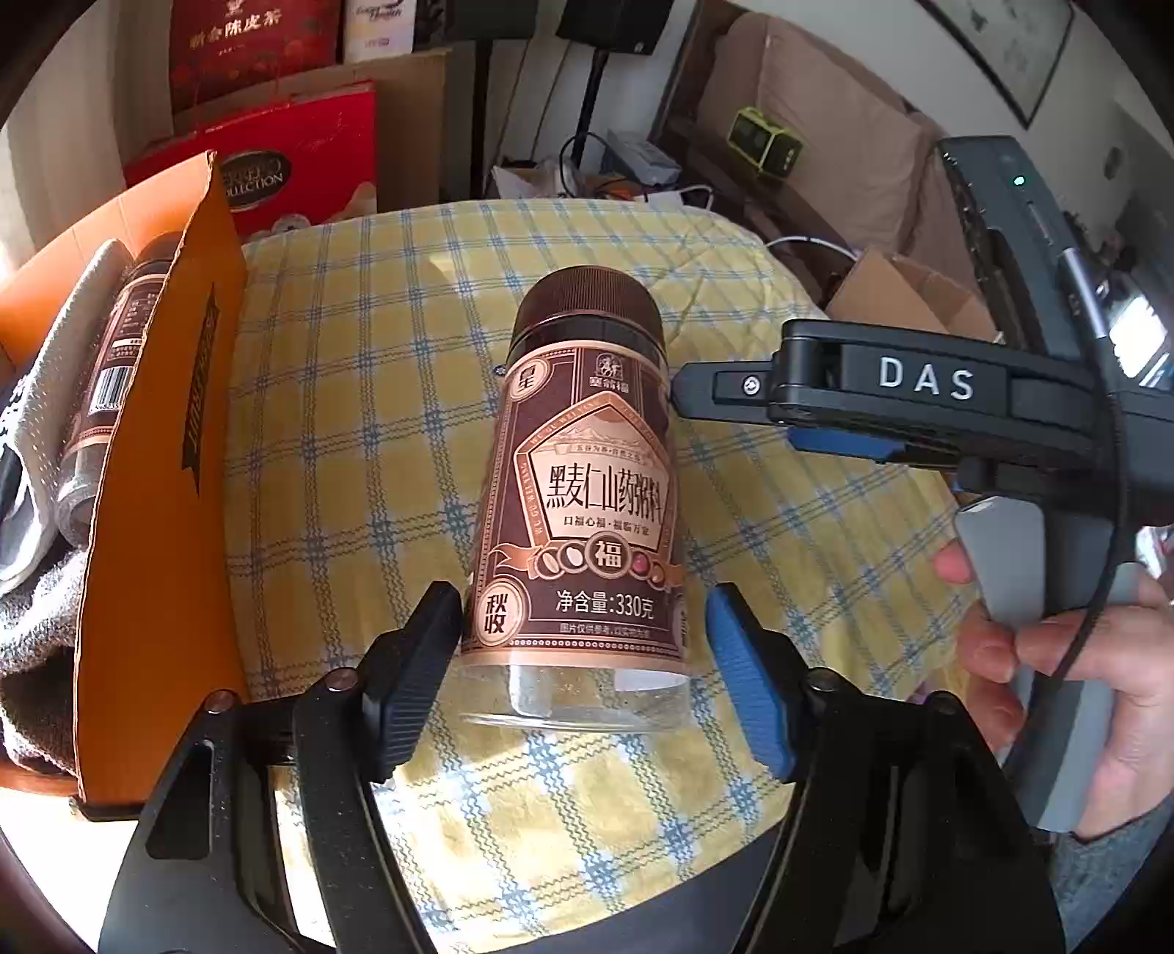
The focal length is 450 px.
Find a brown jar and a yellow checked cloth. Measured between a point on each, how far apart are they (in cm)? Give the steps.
Brown jar: pixel (577, 630), depth ≈ 9.3 cm
Yellow checked cloth: pixel (376, 326), depth ≈ 20.8 cm
Gap in the image plane ≈ 15.2 cm
Depth gap = 20.8 - 9.3 = 11.5 cm
Total distance = √(gap in the image plane² + depth gap²) = √(15.2² + 11.5²) = 19.1 cm
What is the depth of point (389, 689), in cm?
7.1
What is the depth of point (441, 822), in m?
0.106
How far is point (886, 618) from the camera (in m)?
0.176
